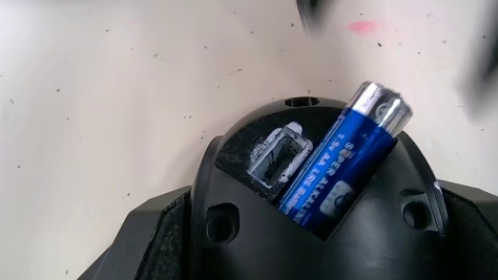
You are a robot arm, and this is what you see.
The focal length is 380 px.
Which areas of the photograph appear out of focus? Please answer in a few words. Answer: The dark shapes along the top edge.
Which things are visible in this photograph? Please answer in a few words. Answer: Blue battery, small grey rectangular piece, rounded black part, pale speckled surface.
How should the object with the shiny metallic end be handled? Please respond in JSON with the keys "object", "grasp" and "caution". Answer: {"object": "blue cylindrical battery", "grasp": "Grip it gently across the sides of its cylindrical body.", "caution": "Avoid crushing or puncturing it, and do not bridge its two ends with metal."}
Width of the battery at [343, 164] please. Measure in centimetres. Answer: about 1.2 centimeters
